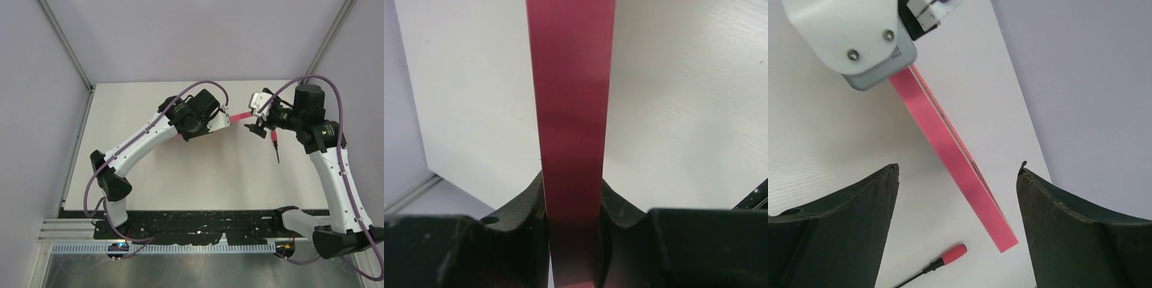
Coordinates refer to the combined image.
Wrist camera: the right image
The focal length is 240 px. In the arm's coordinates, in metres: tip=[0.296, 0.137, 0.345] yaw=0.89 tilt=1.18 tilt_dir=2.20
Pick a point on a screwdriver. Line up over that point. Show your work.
Screwdriver: pixel (942, 262)
Going straight down, the gripper lands at: (862, 188)
Offset right in the image ≈ 0.160 m
Offset up in the image ≈ -0.140 m
Image right, in the arm's axes = (cos(yaw), sin(yaw)) = (cos(0.89), sin(0.89)) = (0.629, 0.777)
Image up, in the arm's axes = (-sin(yaw), cos(yaw)) = (-0.777, 0.629)
Move = offset right × image right + offset up × image up = 0.160 × (0.629, 0.777) + (-0.140) × (-0.777, 0.629) = (0.209, 0.036) m
New position = tip + move = (0.296, 0.137) + (0.209, 0.036) = (0.505, 0.173) m
Length of the move = √(0.209² + 0.036²) = 0.212 m
Already lined up (within 0.02 m)? 0.212 ≥ 0.02, so no
